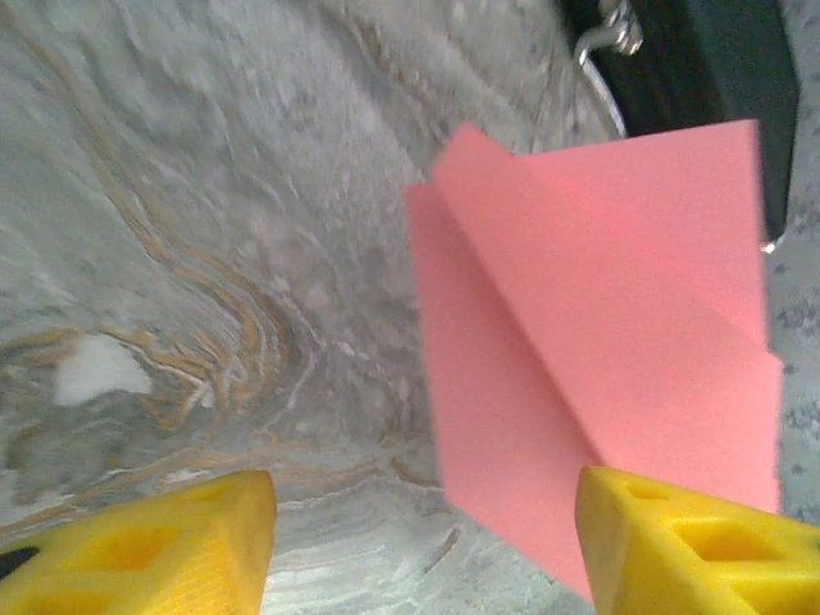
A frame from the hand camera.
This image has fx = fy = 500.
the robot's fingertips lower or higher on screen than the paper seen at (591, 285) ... lower
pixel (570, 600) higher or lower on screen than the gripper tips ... lower
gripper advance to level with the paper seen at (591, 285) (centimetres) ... 5.3
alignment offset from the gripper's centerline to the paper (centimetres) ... 4.4 to the right; 2.0 up
